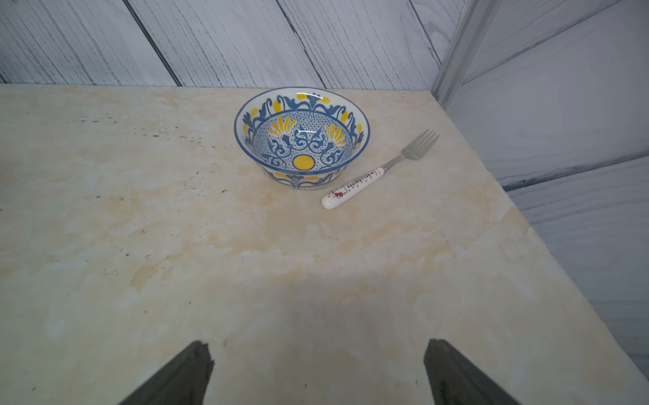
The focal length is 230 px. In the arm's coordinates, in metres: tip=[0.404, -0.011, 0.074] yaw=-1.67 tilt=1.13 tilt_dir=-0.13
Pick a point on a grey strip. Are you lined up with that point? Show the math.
Grey strip: at (136, 14)
Spot straight below the gripper: (314, 363)
Gap right in the image ~ -0.238 m
Gap up in the image ~ 0.343 m
Image right, in the arm's axes = (cos(yaw), sin(yaw)) = (cos(-1.67), sin(-1.67)) = (-0.099, -0.995)
Image up, in the arm's axes = (-sin(yaw), cos(yaw)) = (0.995, -0.099)
Move = gap right * image right + gap up * image up = -0.238 * (-0.099, -0.995) + 0.343 * (0.995, -0.099) = (0.365, 0.203) m
Goal = tip + move = (0.404, -0.011) + (0.365, 0.203) = (0.769, 0.192) m
Length of the move = sqrt(0.365**2 + 0.203**2) = 0.418 m
Lined up (within 0.02 m)? 0.418 >= 0.02, so no
